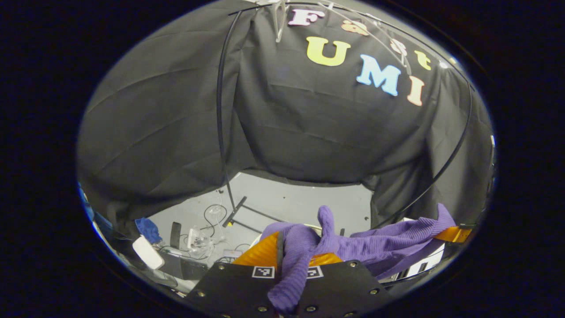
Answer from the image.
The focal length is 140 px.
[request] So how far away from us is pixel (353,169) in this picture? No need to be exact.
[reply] Somewhere near 47 inches.
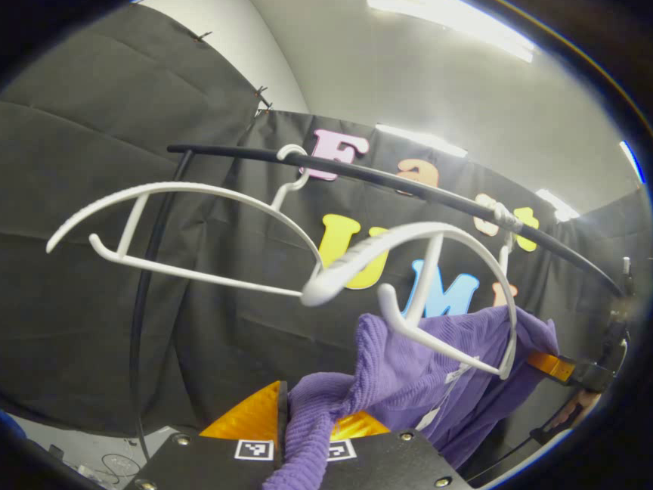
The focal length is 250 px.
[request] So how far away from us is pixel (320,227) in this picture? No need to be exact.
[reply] Somewhere near 43 inches.
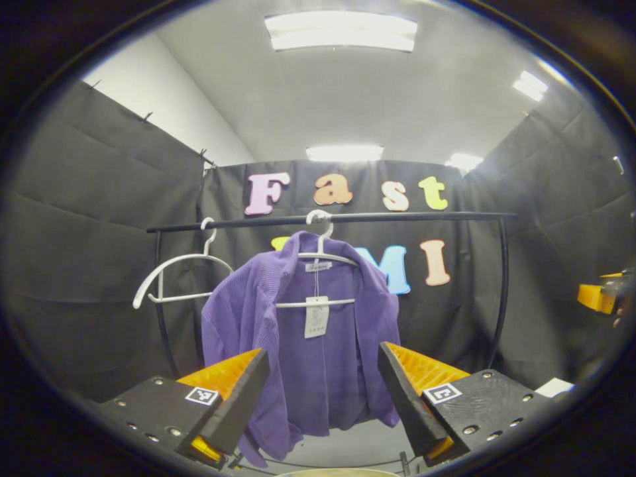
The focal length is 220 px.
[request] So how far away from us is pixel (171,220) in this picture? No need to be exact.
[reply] Somewhere near 43 inches.
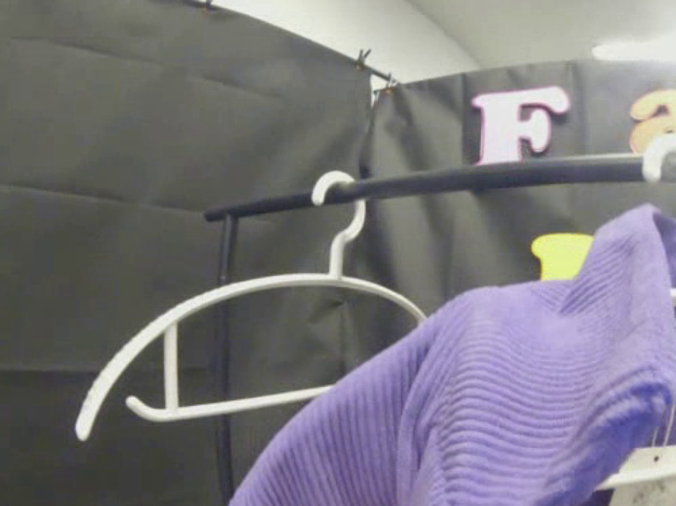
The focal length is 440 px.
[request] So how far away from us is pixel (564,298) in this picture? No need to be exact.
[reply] Somewhere near 6 inches.
